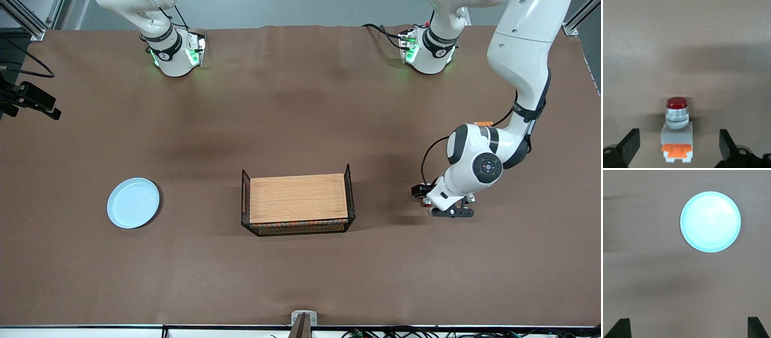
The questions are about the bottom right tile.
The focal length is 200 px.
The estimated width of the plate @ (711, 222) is 0.189 m.
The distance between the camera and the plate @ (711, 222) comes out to 0.621 m.
